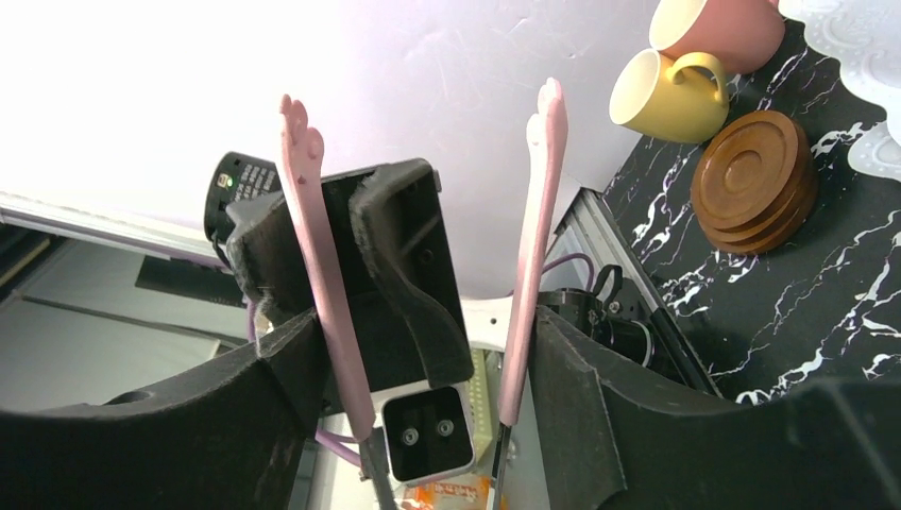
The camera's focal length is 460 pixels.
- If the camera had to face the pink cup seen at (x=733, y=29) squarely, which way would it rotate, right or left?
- Right.
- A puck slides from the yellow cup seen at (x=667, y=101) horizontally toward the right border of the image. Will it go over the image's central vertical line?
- No.
